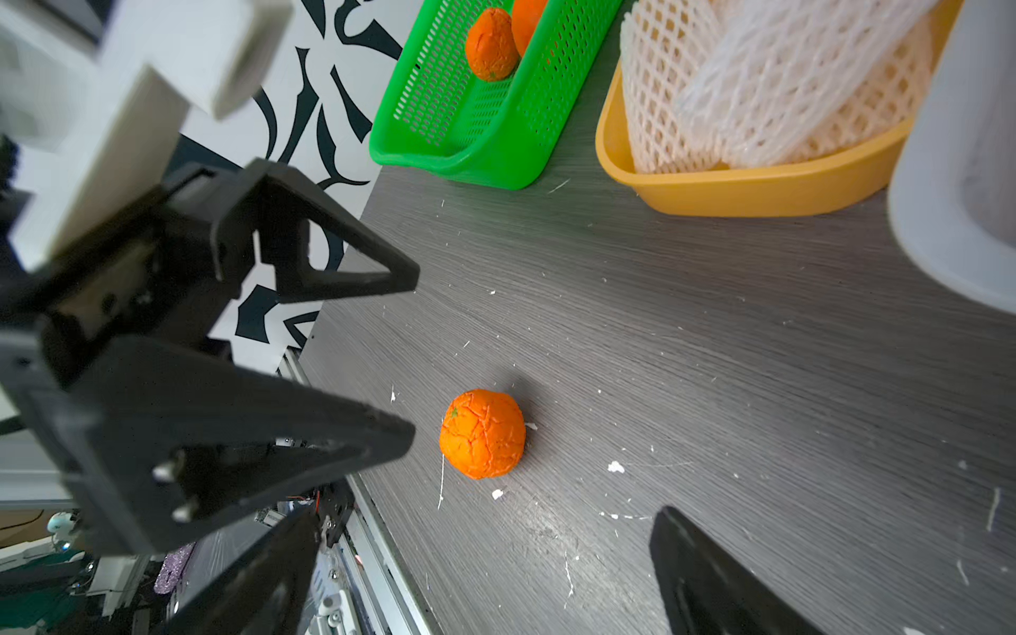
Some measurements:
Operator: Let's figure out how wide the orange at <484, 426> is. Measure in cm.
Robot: 6.4 cm
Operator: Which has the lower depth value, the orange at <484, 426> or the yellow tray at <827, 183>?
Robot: The yellow tray
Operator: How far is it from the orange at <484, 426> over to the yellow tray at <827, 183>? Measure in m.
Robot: 0.230 m
